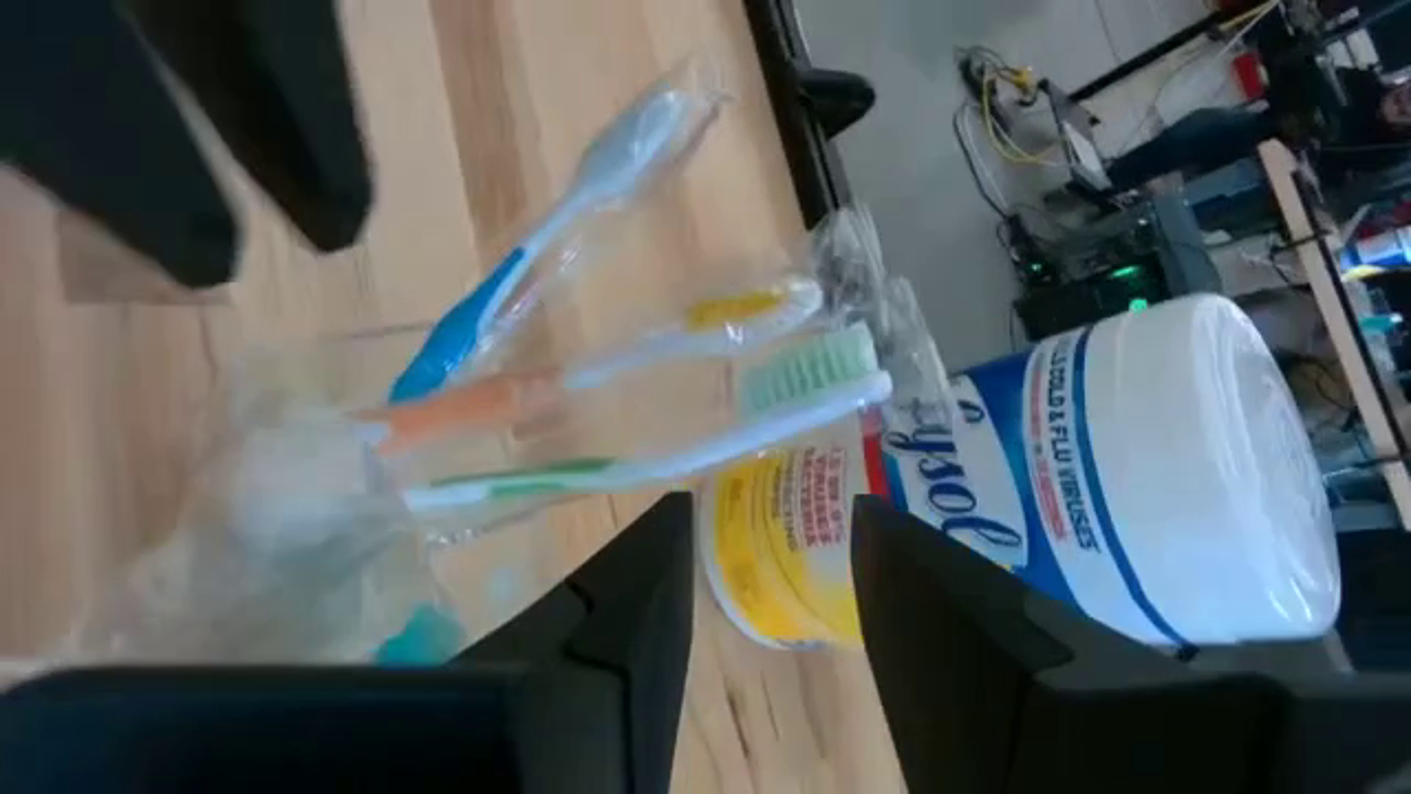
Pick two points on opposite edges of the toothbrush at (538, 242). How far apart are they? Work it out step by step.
Real size ≈ 10.3 cm
Endpoints: (404, 372), (691, 95)
Size in pixels = √((691 − 404)² + (372 − 95)²) = 399 px
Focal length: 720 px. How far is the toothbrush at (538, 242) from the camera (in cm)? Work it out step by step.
Depth = focal length × real size / size in pixels = 720 × 10.3 / 399 = 18.6 cm
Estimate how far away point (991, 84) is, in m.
3.231
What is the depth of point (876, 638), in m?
0.093
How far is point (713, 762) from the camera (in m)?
0.307
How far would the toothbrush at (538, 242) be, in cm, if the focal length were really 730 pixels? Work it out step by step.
Depth = focal length × real size / size in pixels = 730 × 10.3 / 399 = 18.8 cm
